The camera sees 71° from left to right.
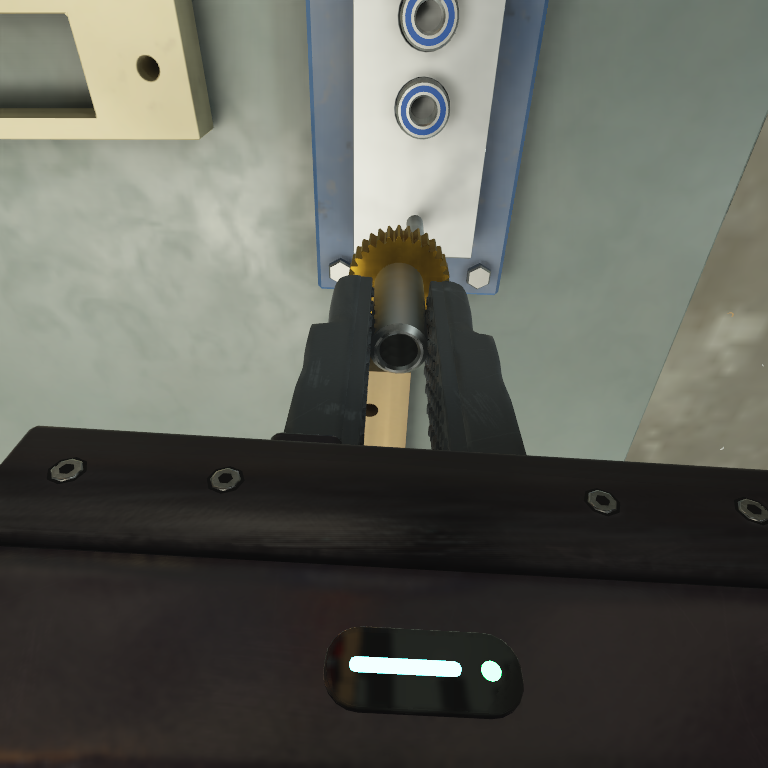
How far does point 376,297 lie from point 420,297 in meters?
0.013

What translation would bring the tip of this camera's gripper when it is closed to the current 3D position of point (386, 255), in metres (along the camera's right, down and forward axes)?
(-0.004, -0.018, 0.008)

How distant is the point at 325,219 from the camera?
0.276m

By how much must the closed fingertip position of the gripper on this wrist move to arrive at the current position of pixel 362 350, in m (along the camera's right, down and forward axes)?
(-0.009, 0.015, -0.039)

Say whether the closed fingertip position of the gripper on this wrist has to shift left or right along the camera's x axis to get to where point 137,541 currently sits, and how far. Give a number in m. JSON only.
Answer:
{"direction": "left", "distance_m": 0.033}

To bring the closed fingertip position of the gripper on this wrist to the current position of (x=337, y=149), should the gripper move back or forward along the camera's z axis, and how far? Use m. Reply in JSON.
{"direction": "forward", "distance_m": 0.094}

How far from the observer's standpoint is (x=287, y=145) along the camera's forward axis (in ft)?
0.900

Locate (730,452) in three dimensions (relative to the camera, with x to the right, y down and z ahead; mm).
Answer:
(959, 190, 1498)

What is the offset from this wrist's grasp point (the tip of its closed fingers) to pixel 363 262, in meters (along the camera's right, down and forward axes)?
(-0.011, -0.016, 0.010)

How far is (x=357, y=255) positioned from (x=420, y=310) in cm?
3.5

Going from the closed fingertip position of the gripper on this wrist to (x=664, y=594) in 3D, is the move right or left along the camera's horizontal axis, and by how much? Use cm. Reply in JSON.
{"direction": "right", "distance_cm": 2.7}

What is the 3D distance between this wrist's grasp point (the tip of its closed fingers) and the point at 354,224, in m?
0.110

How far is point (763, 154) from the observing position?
3.409ft

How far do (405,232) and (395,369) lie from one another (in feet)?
0.168

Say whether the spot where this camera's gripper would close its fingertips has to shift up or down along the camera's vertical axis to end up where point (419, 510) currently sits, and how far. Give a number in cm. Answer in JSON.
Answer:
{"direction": "down", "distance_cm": 3.9}

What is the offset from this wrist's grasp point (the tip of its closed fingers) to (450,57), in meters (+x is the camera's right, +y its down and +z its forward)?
(0.022, -0.108, 0.054)

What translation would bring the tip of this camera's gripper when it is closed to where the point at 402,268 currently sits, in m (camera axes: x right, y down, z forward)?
(0.001, -0.013, 0.006)

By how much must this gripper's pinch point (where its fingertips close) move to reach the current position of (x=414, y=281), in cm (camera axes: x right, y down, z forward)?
(0.5, -0.8, 0.2)

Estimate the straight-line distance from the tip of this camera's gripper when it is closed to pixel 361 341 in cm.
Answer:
3.9

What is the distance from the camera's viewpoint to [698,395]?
1.384 metres
